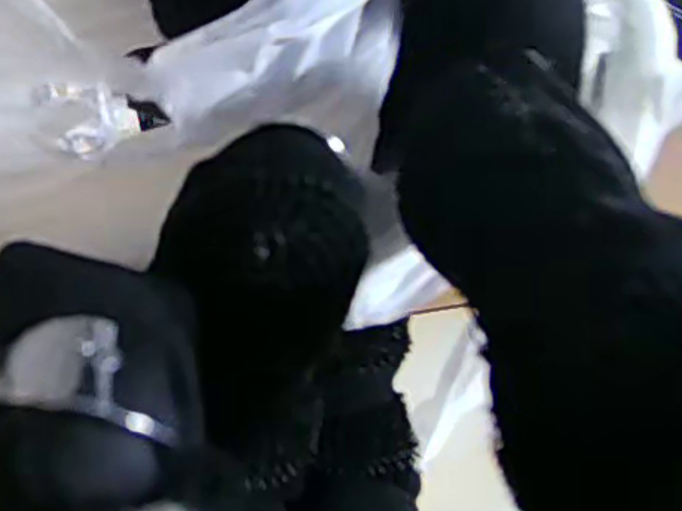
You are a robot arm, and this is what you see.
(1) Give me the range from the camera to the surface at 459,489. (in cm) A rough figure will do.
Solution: It's about 62 cm away.
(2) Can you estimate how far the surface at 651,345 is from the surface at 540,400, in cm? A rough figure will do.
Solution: Best guess: 1 cm.
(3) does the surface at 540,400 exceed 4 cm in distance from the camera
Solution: yes
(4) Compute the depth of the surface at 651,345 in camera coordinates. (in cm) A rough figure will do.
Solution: The surface at 651,345 sits about 7 cm away.
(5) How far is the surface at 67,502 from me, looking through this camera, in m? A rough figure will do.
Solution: The surface at 67,502 sits about 0.06 m away.
